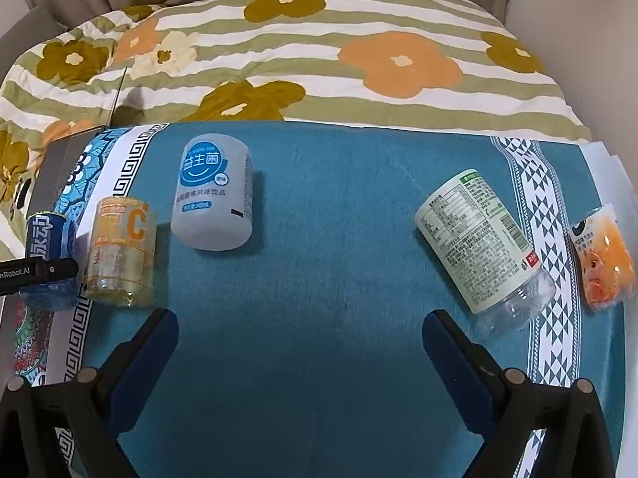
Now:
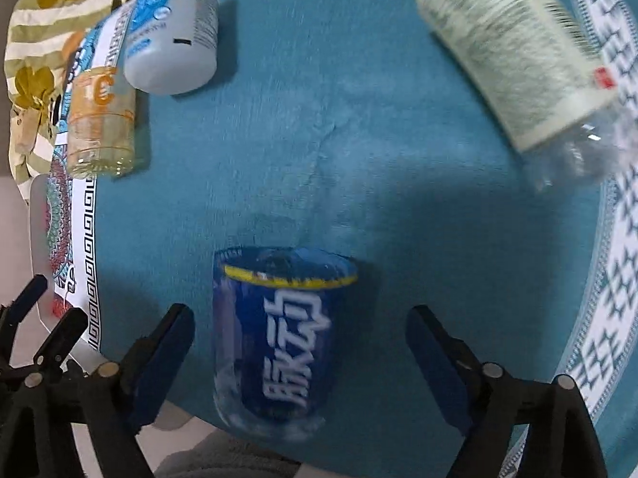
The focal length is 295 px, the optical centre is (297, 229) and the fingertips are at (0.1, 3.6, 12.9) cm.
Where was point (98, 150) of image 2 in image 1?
[121, 281]
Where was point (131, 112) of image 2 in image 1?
[153, 250]
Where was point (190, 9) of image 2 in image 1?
[242, 181]
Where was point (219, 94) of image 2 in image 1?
[247, 260]
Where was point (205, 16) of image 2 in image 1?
[248, 188]
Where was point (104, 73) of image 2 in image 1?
[137, 206]
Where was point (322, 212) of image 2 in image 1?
[328, 370]
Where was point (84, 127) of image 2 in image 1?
[112, 254]
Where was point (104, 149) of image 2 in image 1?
[130, 281]
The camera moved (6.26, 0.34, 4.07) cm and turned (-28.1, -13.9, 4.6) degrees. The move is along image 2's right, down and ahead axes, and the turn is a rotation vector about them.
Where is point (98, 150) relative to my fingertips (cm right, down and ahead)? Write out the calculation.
In image 1: (121, 281)
Lens distortion: too large to triangulate
Estimated depth ≈ 16.5 cm
Right of the camera ≈ -13.8 cm
Down from the camera ≈ -5.5 cm
From the fingertips = (right, down, depth) - fingertips = (-13.8, -5.5, 16.5) - (0.1, 3.6, 12.9) = (-13.9, -9.1, 3.6) cm
Would the fingertips close on that exact spot? no
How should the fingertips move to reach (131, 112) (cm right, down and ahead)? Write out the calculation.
In image 1: (153, 250)
Lens distortion: too large to triangulate
Estimated depth ≈ 18.9 cm
Right of the camera ≈ -12.8 cm
Down from the camera ≈ -9.0 cm
From the fingertips = (right, down, depth) - fingertips = (-12.8, -9.0, 18.9) - (0.1, 3.6, 12.9) = (-12.9, -12.6, 6.0) cm
Would the fingertips close on that exact spot? no
